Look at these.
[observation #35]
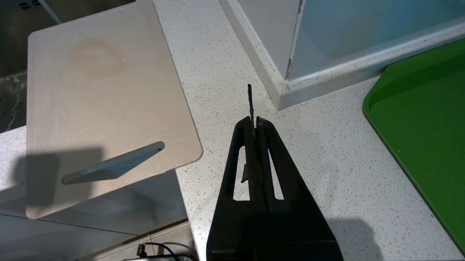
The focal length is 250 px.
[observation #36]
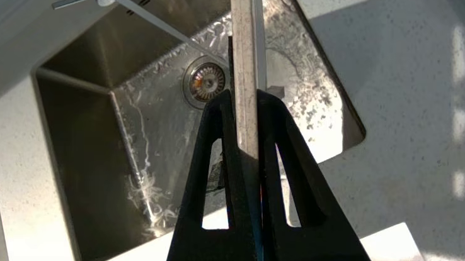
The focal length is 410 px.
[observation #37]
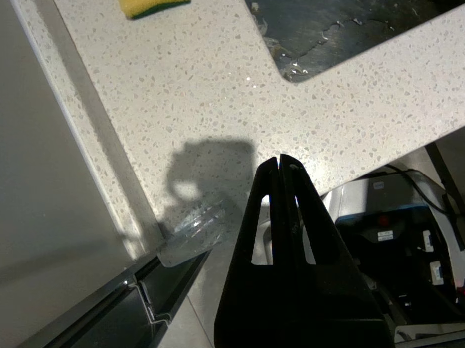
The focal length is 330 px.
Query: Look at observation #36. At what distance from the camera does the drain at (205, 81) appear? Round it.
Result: 92 cm
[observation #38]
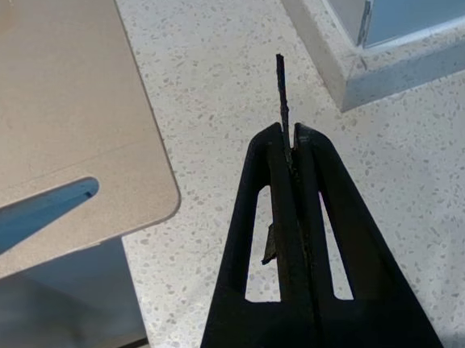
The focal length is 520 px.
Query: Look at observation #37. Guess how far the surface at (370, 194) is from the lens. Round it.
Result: 94 cm
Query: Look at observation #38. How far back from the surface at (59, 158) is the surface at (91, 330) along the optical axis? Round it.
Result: 43 cm
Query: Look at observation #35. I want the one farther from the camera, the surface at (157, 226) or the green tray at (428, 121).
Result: the surface at (157, 226)
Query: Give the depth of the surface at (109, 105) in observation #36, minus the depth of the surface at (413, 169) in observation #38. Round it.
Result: 66 cm
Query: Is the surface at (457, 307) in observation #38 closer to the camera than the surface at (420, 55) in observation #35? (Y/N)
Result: Y
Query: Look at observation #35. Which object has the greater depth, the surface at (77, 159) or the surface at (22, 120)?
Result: the surface at (22, 120)
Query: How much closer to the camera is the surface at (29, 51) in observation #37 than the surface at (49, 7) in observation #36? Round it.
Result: 56 cm
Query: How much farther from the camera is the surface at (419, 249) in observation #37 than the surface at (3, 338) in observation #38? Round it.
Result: 27 cm
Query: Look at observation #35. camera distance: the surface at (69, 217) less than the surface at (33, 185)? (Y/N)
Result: N
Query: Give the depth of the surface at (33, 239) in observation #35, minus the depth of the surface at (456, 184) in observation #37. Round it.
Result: -43 cm
